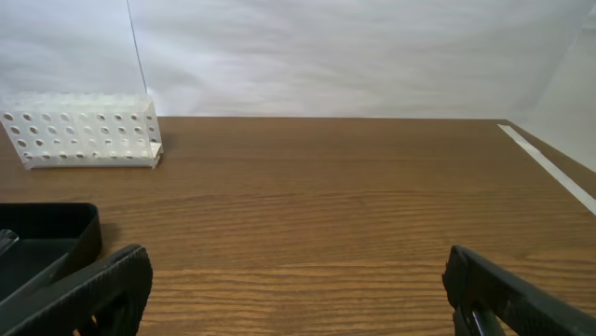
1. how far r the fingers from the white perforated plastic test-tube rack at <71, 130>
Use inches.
17.5
